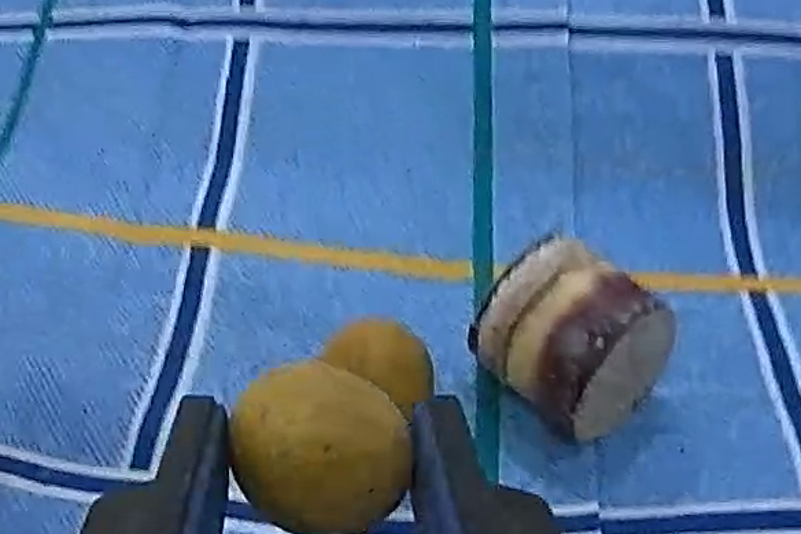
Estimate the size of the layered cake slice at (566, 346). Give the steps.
Actual span ≈ 3.4 cm
Opposite edges: (522, 397), (630, 275)
Span in pixels = √((630 − 522)² + (397 − 275)²) = 163 px
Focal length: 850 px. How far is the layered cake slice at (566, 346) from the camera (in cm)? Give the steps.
Depth = focal length × actual span ÷ span in pixels = 850 × 3.4 ÷ 163 = 17.7 cm
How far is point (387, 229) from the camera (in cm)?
23.2
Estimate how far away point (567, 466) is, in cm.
17.0
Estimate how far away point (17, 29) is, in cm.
28.9
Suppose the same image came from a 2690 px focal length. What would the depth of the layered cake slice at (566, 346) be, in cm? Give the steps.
Depth = focal length × actual span ÷ span in pixels = 2690 × 3.4 ÷ 163 = 56.1 cm
